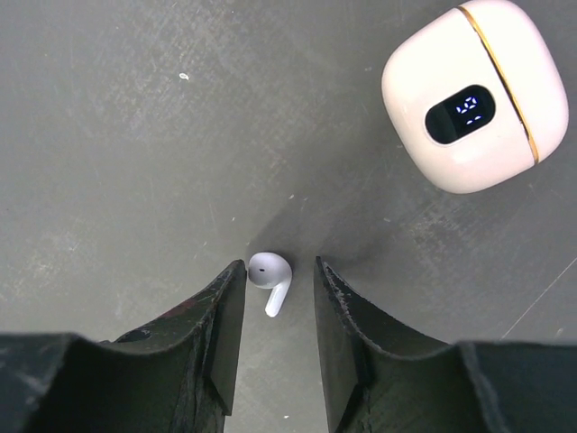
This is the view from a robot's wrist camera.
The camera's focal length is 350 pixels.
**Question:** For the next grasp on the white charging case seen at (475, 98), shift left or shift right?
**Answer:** right

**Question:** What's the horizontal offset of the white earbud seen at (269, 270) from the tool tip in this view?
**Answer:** 4 millimetres left

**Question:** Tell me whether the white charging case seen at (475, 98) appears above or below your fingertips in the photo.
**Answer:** above

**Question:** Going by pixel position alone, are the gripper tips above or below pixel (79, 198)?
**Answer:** below

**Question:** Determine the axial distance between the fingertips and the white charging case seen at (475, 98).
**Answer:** ~9 millimetres

